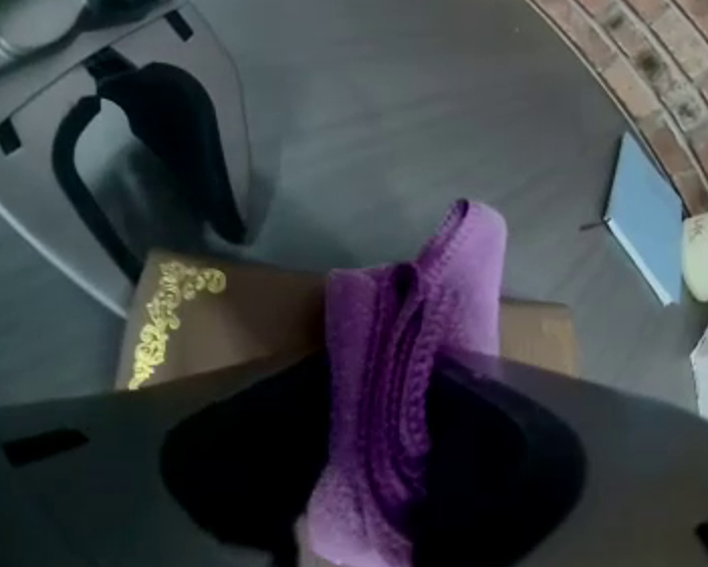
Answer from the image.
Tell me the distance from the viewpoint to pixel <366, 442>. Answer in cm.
9.0
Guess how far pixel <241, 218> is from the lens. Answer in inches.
5.8
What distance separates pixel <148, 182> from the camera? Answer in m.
0.155
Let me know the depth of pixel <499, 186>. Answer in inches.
8.9
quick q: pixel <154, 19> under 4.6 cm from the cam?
no
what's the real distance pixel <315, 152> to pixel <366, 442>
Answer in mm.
166
